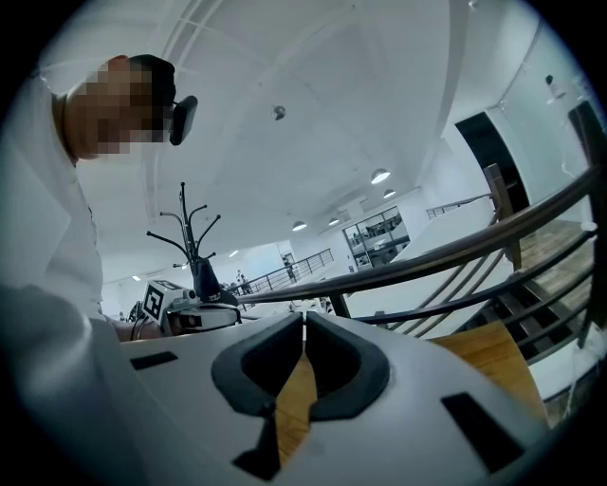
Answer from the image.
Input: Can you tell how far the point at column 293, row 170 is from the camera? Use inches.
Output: 150 inches
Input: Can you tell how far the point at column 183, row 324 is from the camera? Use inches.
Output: 7 inches
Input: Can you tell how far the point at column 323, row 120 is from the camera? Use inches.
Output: 98 inches
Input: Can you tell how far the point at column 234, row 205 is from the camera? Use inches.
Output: 165 inches
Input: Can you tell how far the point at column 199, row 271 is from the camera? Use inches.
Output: 22 inches
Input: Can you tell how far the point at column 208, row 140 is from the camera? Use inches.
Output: 78 inches
